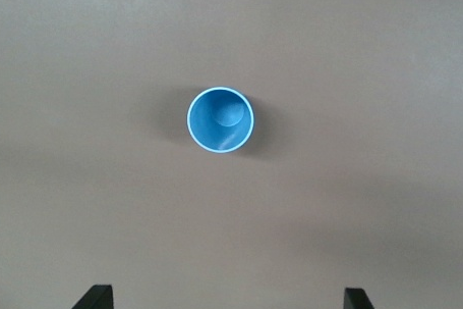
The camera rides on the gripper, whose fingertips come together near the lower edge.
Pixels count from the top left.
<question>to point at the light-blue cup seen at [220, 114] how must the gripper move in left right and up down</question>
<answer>I'd say 4.0 cm to the left and 6.7 cm up.</answer>
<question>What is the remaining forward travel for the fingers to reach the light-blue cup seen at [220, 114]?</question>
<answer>Close to 41.6 cm.</answer>
